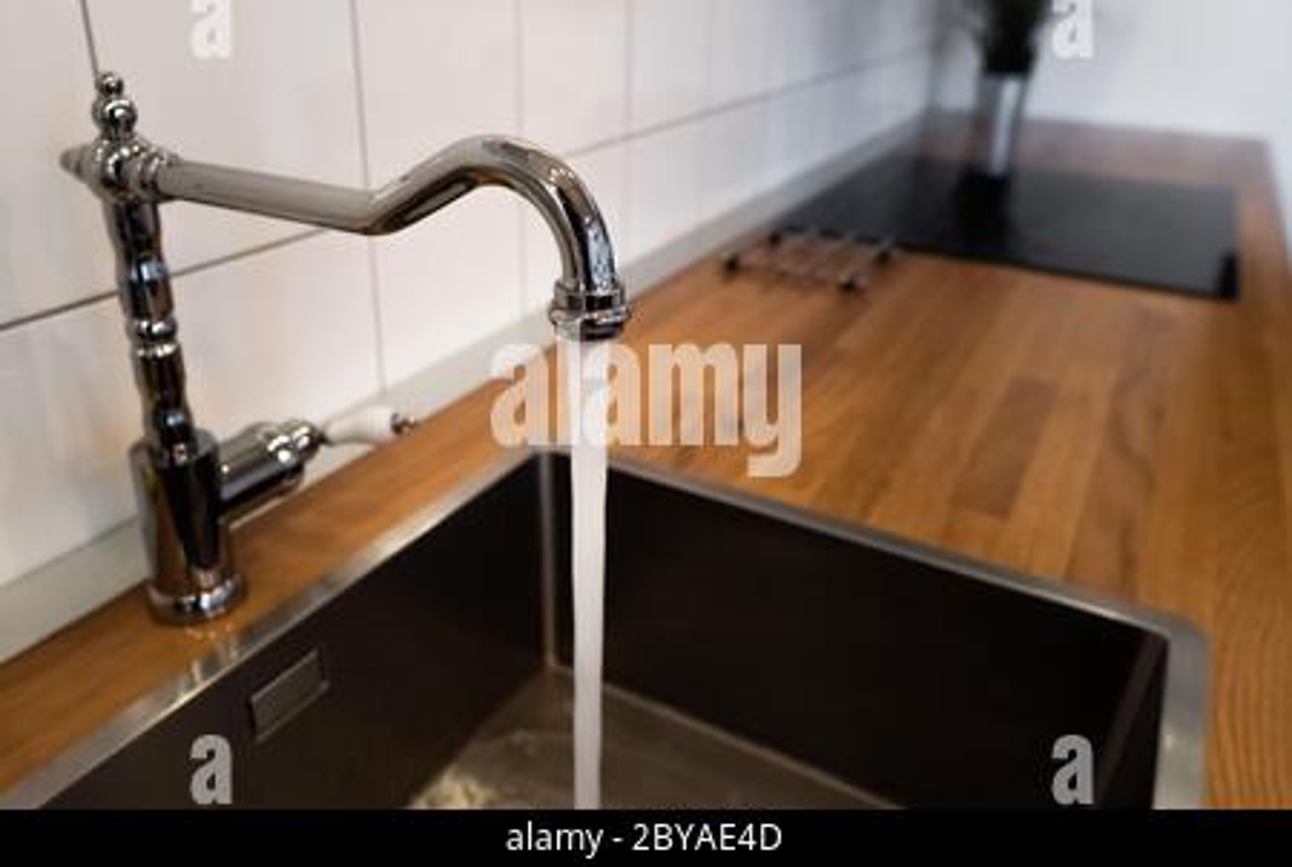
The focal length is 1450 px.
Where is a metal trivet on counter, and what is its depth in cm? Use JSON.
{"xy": [813, 256], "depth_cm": 148.1}
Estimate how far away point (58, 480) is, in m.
0.83
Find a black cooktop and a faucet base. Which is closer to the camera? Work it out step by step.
Black cooktop: pixel (1040, 225), depth ≈ 165.7 cm
Faucet base: pixel (199, 601), depth ≈ 83.3 cm
Comparison: 83.3 < 165.7
Closer: faucet base
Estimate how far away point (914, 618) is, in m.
0.93
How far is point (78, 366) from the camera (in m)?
0.83
